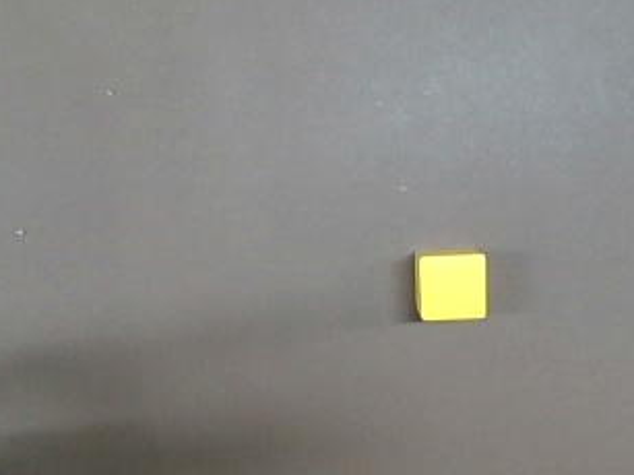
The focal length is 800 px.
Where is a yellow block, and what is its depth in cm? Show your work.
Position in the image: (449, 277)
Endpoints: (416, 286), (486, 286)
Apparent size = 486 - 416 = 70 px
Physical size ≈ 5.3 cm
Distance = focal length * physical size / apparent size = 800 * 5.3 / 70 = 60.6 cm
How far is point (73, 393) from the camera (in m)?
0.677
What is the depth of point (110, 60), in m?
0.632
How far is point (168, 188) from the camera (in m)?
0.648
